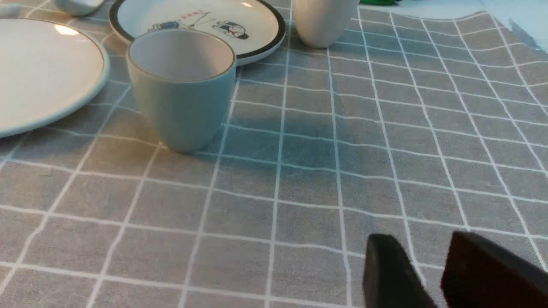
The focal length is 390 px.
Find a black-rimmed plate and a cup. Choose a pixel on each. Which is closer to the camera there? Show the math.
Black-rimmed plate: pixel (244, 22), depth: about 47.5 cm
Cup: pixel (181, 60), depth: about 29.8 cm
Compare the depths: 29.8 < 47.5
Closer to the camera: cup
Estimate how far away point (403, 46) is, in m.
0.504
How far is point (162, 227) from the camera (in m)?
0.255
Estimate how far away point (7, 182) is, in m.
0.260
